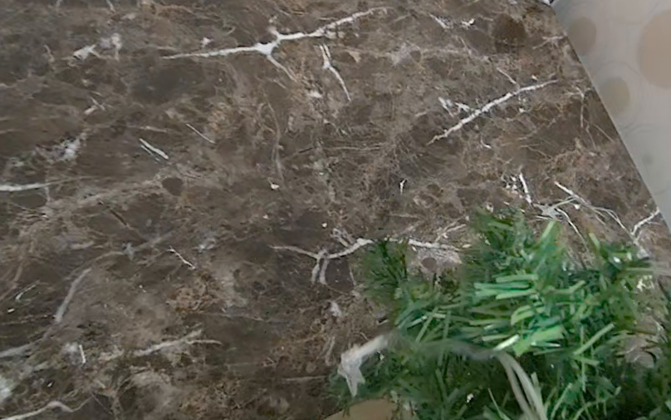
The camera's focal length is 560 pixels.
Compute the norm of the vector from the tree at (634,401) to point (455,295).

3 inches

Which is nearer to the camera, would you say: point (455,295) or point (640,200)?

point (455,295)

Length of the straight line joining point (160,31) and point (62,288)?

10 inches

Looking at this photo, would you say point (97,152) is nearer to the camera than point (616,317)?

no

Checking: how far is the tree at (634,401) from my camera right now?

7 inches

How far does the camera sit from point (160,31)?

22 inches

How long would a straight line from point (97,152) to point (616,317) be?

17 inches

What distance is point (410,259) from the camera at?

22 inches

